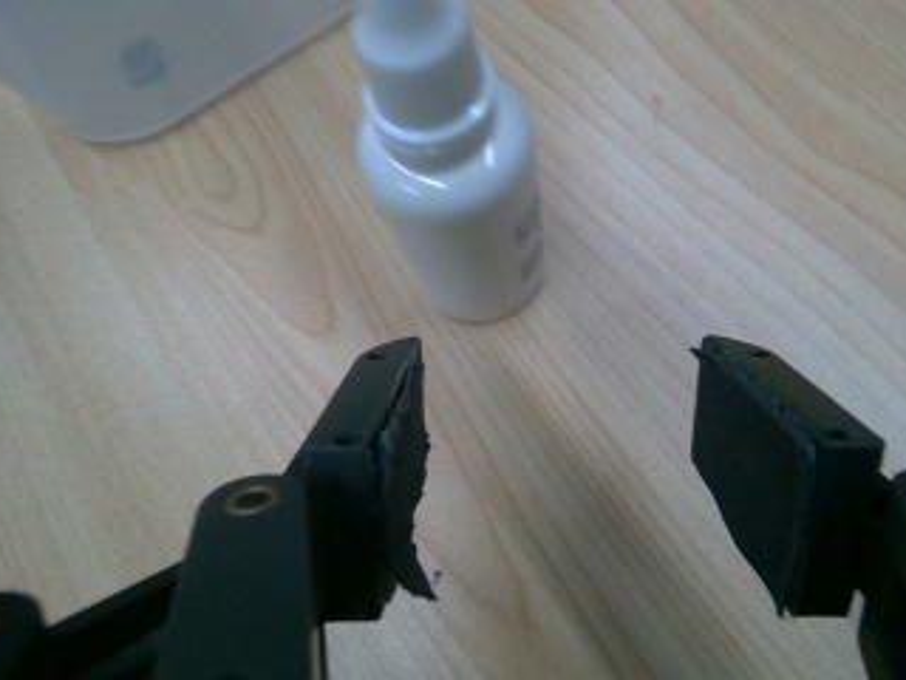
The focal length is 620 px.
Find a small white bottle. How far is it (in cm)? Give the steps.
Position in the image: (457, 160)
Endpoints: (359, 168), (534, 149)
Size in pixels = √((534 - 359)² + (168 - 149)²) = 176 px
Physical size ≈ 2.9 cm
Distance = focal length · physical size / size in pixels = 620 · 2.9 / 176 = 10.2 cm
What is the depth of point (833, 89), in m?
0.156
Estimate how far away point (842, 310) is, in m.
0.137
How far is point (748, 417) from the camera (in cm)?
8.2
